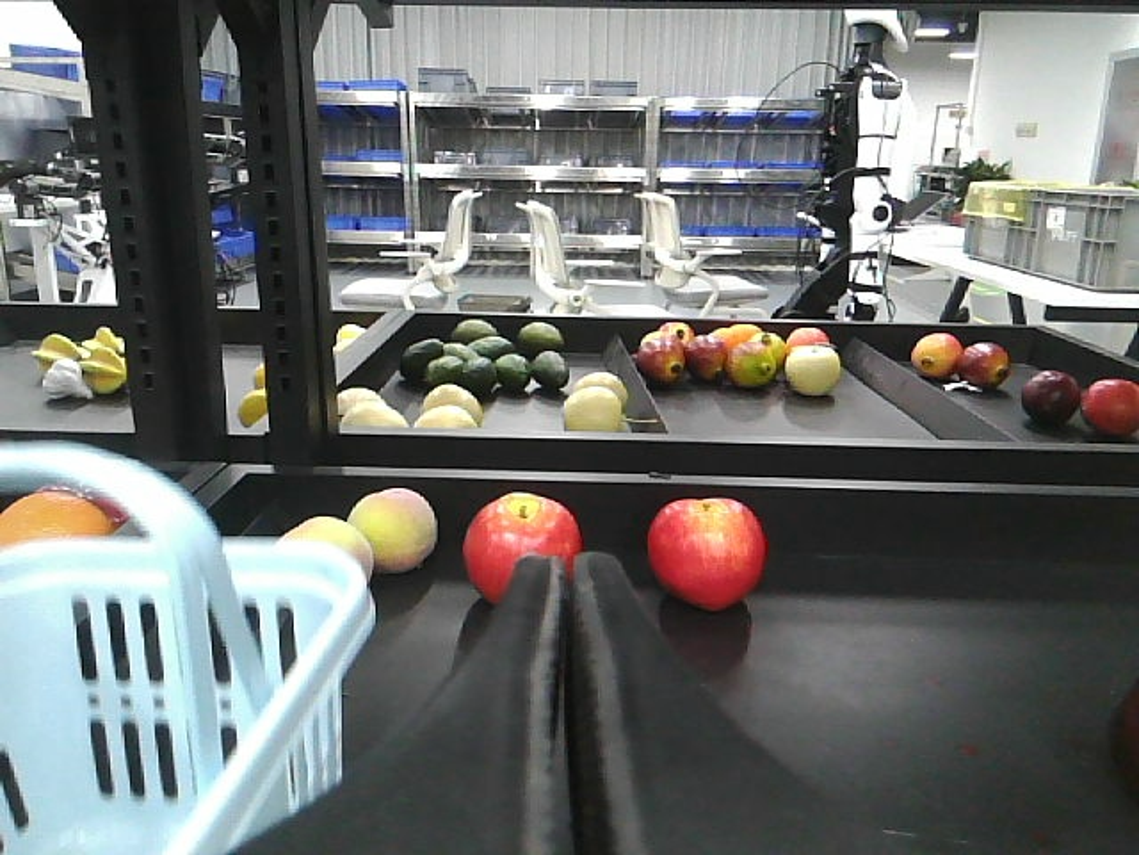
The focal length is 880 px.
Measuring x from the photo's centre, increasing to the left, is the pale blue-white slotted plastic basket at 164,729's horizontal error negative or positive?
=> Positive
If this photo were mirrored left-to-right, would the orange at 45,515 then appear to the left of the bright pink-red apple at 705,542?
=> No
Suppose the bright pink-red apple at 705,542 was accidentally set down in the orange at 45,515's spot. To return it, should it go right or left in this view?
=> Right
